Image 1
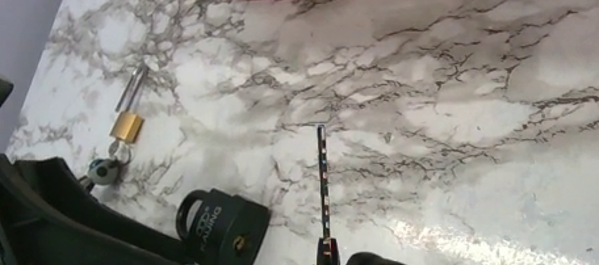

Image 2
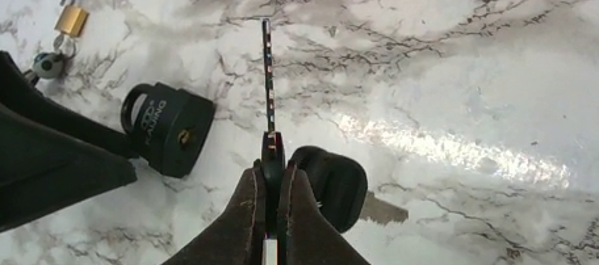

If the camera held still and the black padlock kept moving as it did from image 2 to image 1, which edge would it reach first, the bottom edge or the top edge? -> the bottom edge
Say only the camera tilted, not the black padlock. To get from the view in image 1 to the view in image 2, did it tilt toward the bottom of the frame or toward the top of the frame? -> toward the bottom of the frame
